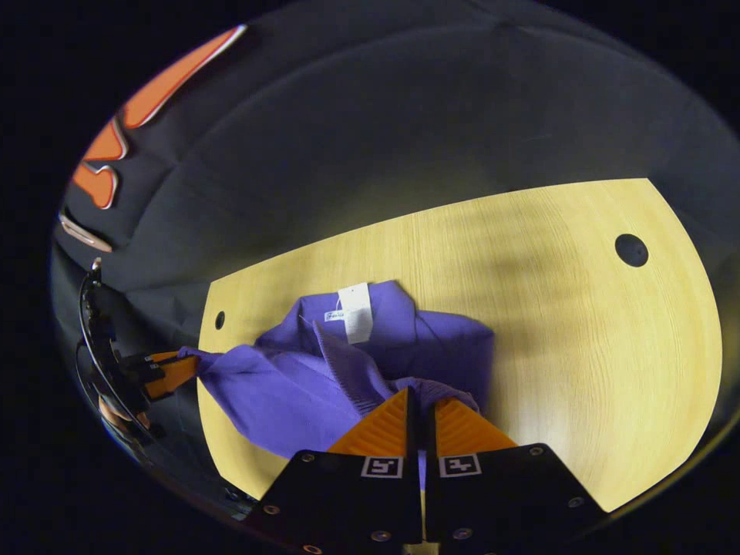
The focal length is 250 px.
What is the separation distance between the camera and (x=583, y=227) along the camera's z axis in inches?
9.35

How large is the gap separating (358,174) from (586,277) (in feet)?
1.01

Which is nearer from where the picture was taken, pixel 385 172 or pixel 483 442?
pixel 483 442

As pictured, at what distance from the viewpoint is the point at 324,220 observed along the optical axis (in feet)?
1.24

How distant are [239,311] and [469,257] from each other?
0.50m

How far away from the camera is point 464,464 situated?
0.06 metres

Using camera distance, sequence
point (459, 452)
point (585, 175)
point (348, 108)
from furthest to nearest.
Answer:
point (585, 175), point (348, 108), point (459, 452)

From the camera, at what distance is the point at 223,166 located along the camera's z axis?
214 millimetres

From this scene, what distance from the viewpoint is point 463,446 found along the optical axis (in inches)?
2.84

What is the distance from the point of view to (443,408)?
10.8cm

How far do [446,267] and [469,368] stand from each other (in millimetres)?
152

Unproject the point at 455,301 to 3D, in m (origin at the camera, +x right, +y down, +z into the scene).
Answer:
(0.105, 0.034, 0.288)

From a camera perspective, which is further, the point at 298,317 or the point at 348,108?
the point at 298,317

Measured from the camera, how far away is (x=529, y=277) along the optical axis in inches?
9.96

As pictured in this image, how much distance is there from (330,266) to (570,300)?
367 mm

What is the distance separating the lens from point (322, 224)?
39.3 centimetres

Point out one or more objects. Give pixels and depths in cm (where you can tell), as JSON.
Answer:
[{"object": "tag", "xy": [356, 311], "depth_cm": 33.8}, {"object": "garment", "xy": [287, 385]}]

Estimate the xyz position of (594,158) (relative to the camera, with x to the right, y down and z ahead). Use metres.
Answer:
(0.287, -0.190, 0.187)
